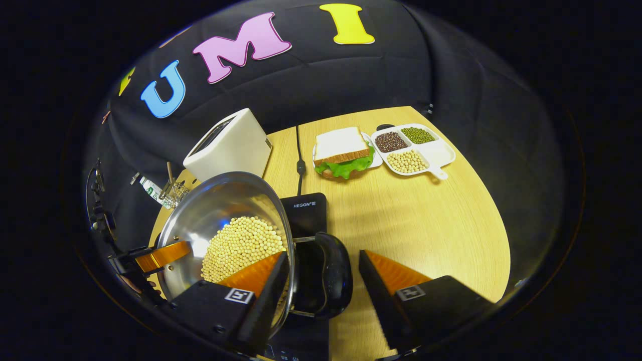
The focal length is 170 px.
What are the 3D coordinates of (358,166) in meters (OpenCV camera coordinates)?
(0.063, -0.034, 0.272)

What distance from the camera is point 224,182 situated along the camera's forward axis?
0.20m

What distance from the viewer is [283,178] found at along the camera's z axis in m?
0.36

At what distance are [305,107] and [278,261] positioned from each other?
2.153ft

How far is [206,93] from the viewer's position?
0.45 m

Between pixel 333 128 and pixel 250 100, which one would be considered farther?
pixel 250 100

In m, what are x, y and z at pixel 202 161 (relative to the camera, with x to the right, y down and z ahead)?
(-0.229, -0.049, 0.245)

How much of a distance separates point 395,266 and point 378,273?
0.63 inches

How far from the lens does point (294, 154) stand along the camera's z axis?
41.3 centimetres

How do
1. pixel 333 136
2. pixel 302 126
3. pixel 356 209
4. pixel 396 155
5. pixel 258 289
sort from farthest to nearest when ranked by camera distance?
1. pixel 302 126
2. pixel 333 136
3. pixel 396 155
4. pixel 356 209
5. pixel 258 289

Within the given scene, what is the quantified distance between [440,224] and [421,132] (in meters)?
0.25

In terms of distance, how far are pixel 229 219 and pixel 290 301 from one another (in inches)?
7.63

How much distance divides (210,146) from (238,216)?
0.528 ft

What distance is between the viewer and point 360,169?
0.27 meters

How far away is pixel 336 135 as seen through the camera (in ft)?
1.12

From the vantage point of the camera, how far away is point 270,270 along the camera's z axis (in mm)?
100

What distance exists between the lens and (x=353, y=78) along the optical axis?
0.51 metres

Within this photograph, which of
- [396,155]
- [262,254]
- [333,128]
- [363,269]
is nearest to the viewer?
[363,269]

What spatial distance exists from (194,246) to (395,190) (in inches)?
14.27

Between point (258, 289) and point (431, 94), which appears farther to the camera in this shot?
point (431, 94)

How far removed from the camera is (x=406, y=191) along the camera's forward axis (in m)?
0.24

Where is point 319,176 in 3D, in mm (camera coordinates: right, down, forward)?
(-5, -17, 327)

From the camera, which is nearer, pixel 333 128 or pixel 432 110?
pixel 333 128
